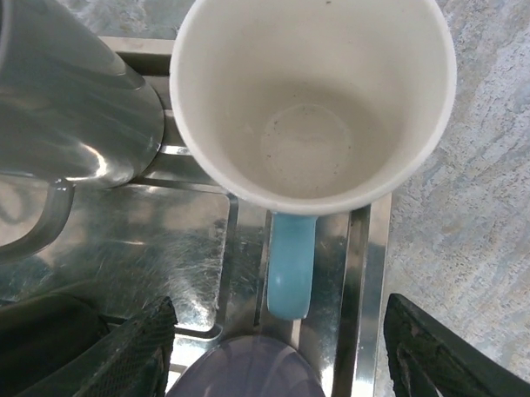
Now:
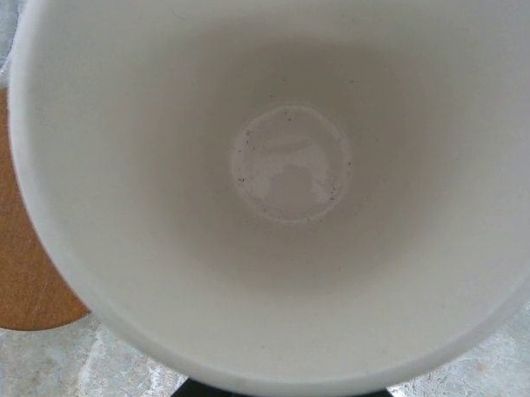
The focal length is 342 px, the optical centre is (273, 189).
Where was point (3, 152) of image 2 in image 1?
out of view
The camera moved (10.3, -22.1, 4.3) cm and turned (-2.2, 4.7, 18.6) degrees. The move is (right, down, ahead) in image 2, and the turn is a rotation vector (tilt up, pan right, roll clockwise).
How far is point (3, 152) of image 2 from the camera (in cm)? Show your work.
Match in image 1: out of view, so can't triangulate
Depth by eye ~ 15.1 cm
